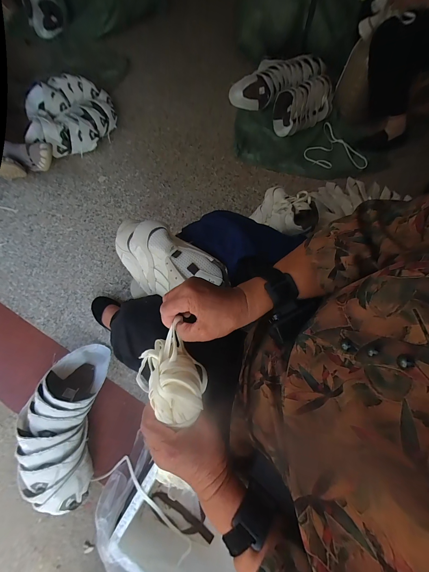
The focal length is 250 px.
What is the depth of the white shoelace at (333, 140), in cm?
115.0
